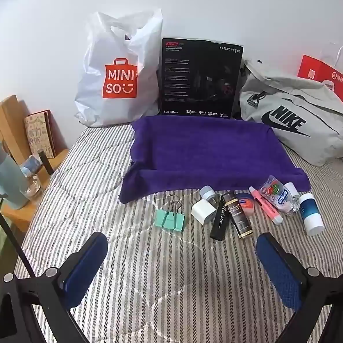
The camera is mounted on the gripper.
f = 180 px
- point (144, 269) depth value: 21.3 cm.
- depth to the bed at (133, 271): 21.0 cm.
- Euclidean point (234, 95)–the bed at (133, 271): 49.7 cm.
